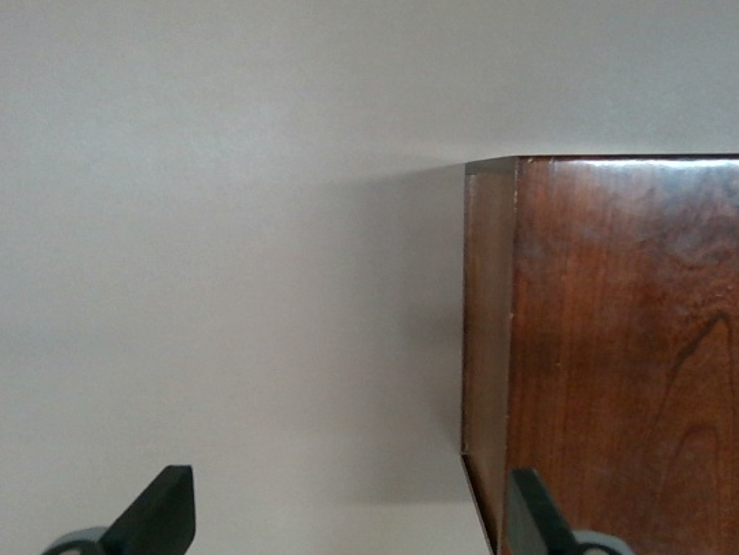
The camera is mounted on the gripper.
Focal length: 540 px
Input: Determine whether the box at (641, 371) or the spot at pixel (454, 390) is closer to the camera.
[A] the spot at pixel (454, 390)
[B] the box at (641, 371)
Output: [B] the box at (641, 371)
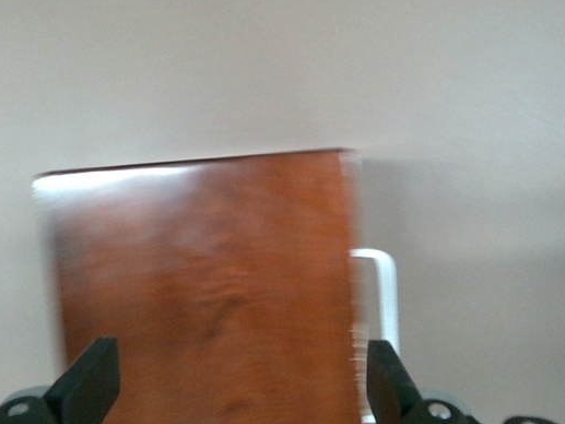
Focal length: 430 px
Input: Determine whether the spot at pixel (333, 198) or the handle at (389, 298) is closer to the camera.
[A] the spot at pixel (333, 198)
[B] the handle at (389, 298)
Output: [A] the spot at pixel (333, 198)
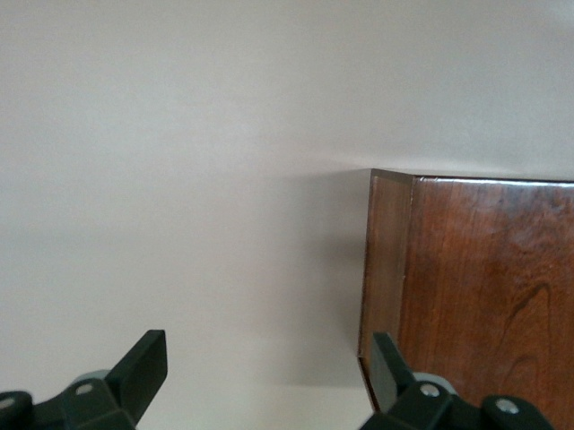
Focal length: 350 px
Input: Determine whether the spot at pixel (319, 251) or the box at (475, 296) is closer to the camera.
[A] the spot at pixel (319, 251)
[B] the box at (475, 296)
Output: [B] the box at (475, 296)
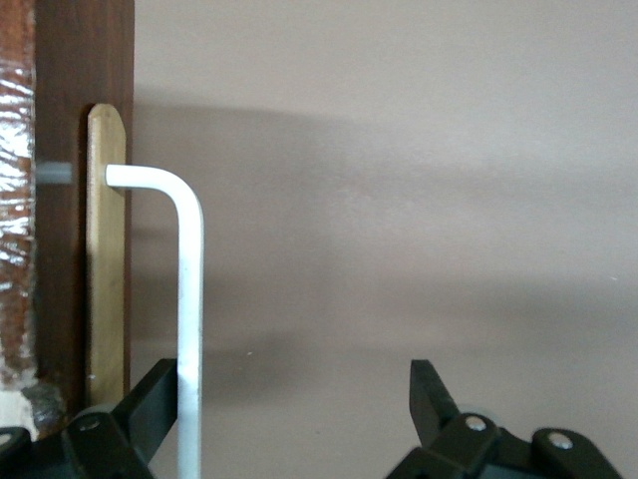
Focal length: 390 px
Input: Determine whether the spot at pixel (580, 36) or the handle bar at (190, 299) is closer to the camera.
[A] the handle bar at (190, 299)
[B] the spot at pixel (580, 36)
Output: [A] the handle bar at (190, 299)
